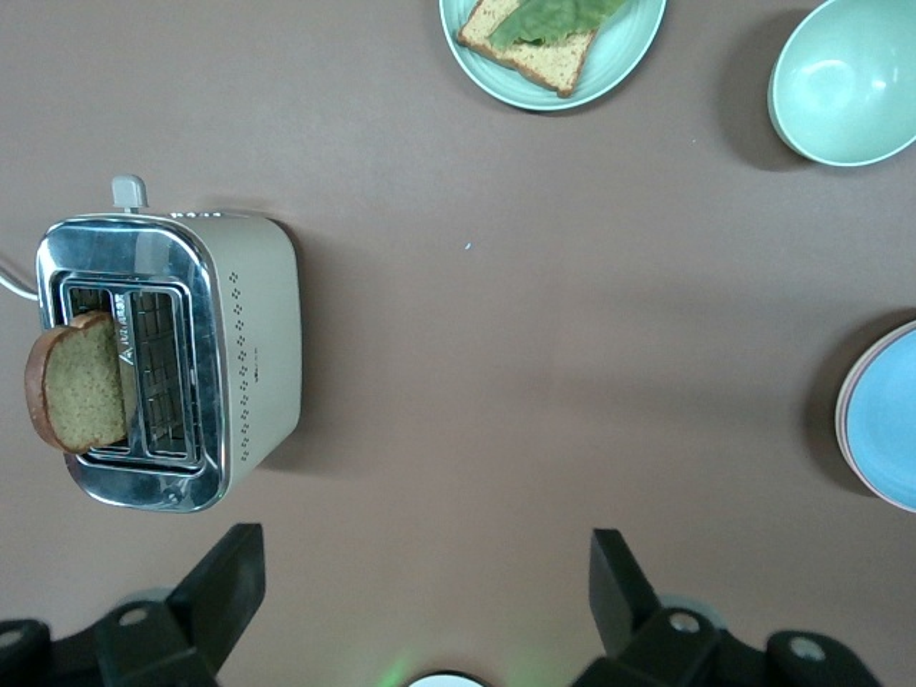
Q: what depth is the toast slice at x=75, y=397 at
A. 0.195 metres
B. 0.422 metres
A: B.
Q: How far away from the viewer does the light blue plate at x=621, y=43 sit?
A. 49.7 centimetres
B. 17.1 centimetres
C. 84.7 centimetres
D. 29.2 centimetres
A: A.
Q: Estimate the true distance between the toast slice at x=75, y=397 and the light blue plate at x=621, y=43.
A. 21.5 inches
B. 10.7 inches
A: A.
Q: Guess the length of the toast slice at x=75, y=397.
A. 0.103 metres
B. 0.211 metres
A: A.
